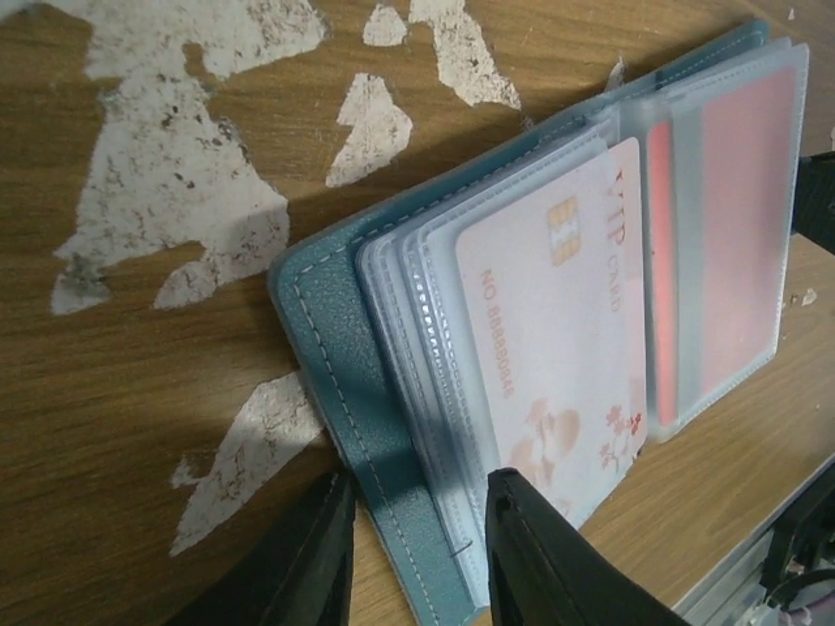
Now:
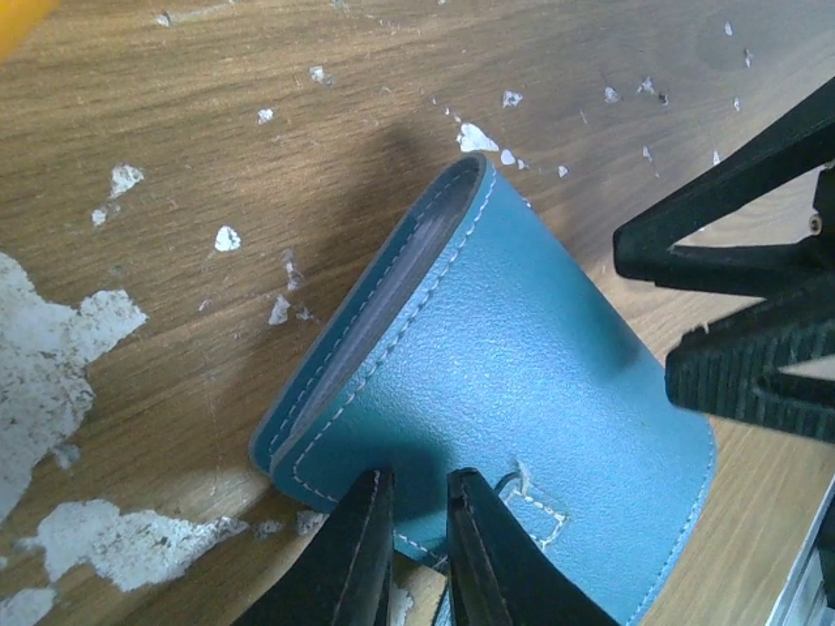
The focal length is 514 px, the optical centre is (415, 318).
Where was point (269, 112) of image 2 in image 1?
out of view
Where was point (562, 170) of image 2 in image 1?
[792, 12]
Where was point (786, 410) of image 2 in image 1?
out of view
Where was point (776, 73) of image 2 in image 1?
out of view
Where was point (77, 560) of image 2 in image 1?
[427, 19]
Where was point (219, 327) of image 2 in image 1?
out of view
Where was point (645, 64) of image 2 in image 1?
out of view
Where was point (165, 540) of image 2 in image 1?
[476, 63]
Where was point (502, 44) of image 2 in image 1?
out of view
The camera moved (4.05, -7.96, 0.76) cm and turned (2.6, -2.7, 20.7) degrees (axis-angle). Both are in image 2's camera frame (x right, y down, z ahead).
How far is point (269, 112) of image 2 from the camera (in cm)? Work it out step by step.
Match in image 1: out of view, so can't triangulate
Depth ≈ 9.5 cm
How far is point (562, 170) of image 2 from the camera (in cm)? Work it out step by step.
Match in image 1: (792, 12)
Lens distortion: small
Without the rotation = (792, 12) rotated by (-2.6, 2.7, -20.7) degrees = (687, -82)
Shift in y = -82 - 170 = -252 px
Pixels from centre = -82 - 318 = -400 px
Depth = (focal length * move down - pixels from centre * move ahead) / shift = (514 * (-7.96) - (-400) * 0.76) / (-252) = (-4091.44 - (-304)) / (-252) = -3787.44 / (-252) = 15.0 cm
